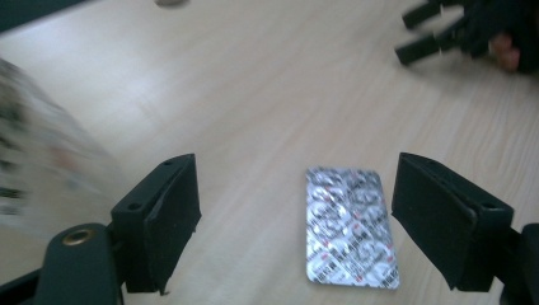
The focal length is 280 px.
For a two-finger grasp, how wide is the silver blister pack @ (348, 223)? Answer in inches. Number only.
2.3
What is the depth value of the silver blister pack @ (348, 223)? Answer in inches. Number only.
7.7
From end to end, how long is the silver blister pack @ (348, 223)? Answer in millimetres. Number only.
86
